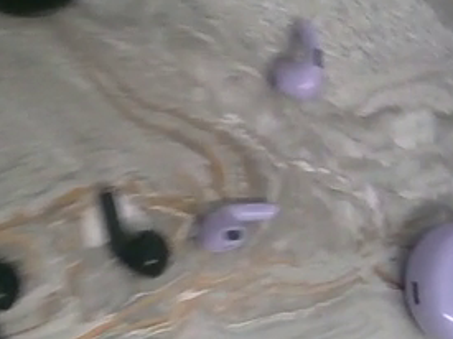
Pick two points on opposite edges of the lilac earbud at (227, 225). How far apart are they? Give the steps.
True size ≈ 2.6 cm
Edges: (201, 248), (256, 201)
Size in pixels = √((256 − 201)² + (248 − 201)²) = 72 px
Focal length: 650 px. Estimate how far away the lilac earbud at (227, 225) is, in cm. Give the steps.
Distance from the camera = focal length × true size / size in pixels = 650 × 2.6 / 72 = 23.5 cm
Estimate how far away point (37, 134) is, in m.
0.205
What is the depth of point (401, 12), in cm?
27.0
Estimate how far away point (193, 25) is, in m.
0.232
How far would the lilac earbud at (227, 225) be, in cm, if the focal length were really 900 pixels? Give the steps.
Distance from the camera = focal length × true size / size in pixels = 900 × 2.6 / 72 = 32.5 cm
